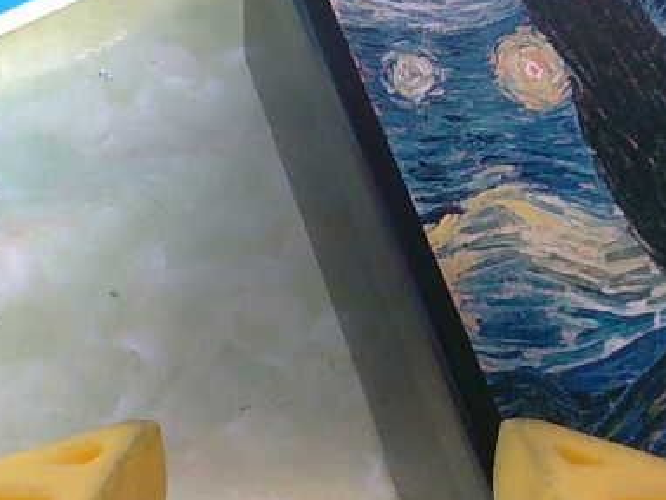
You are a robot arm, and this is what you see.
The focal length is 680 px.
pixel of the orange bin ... No orange bin in view
pixel of the painted starry-night tin box ... 633,131
